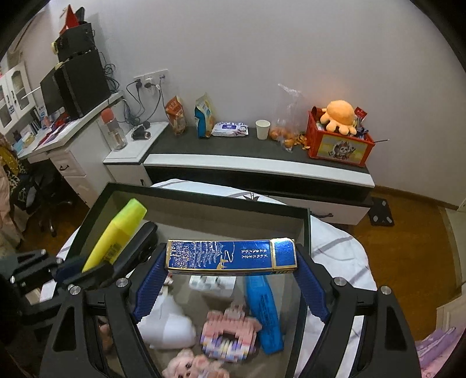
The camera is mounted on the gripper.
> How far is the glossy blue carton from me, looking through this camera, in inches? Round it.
4 in
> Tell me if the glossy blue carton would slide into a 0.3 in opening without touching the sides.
No
